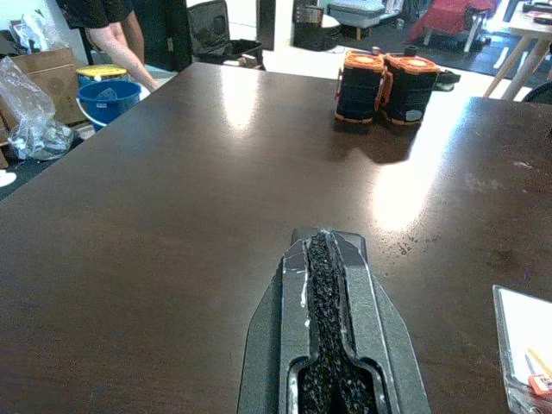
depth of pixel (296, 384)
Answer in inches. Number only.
2.4
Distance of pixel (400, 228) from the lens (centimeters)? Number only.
34.5
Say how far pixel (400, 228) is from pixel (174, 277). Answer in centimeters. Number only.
21.2
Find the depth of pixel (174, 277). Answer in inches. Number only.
10.9
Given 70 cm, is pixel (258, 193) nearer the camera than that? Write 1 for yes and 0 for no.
1
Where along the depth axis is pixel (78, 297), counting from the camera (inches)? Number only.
10.2
